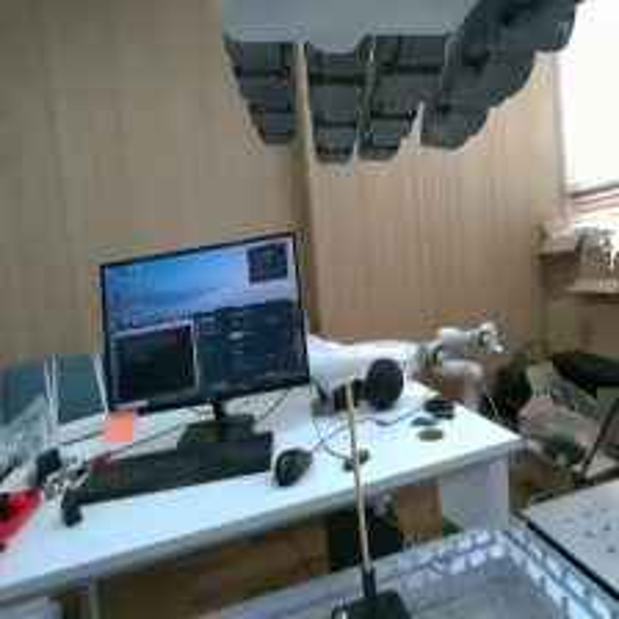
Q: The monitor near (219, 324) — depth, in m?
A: 1.040 meters
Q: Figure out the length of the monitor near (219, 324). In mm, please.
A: 534 millimeters
